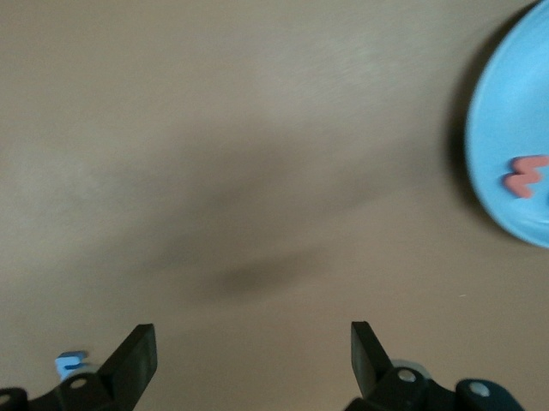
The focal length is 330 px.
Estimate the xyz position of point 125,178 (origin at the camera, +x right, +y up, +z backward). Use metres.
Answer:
(-0.126, 0.024, -0.277)

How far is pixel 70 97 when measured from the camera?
10.30 inches

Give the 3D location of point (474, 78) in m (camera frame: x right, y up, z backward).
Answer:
(0.151, 0.098, -0.250)

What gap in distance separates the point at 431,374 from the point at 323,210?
0.20 metres

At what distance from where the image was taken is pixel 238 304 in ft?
1.00

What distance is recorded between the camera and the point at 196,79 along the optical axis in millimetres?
256

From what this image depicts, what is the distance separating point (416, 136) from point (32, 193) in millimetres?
325

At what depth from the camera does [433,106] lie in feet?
0.84

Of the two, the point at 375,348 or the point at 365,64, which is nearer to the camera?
the point at 375,348

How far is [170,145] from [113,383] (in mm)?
194

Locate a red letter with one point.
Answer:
(525,175)

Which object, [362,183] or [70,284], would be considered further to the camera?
[70,284]

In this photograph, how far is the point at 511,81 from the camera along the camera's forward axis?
244 millimetres

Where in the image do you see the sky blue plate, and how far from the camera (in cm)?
[515,111], 25.1 cm

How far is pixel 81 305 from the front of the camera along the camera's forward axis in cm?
31.0

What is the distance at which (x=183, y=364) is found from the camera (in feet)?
1.06

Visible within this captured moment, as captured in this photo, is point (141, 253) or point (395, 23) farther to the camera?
point (141, 253)

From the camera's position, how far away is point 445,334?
30.9 centimetres

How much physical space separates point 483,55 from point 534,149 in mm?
85
